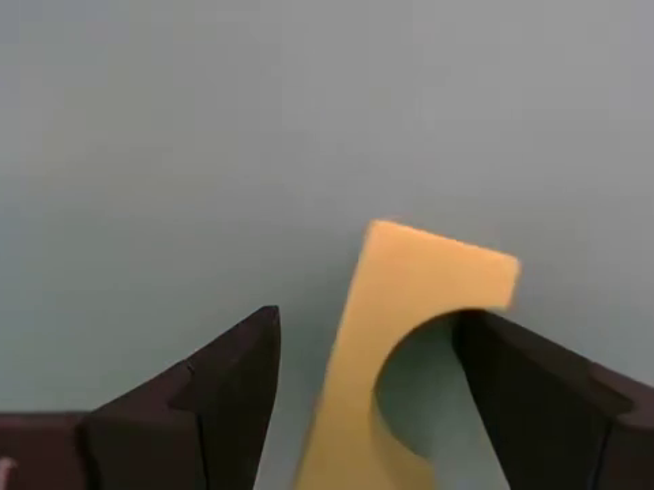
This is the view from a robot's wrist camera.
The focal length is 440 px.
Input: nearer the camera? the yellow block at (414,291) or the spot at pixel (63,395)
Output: the yellow block at (414,291)
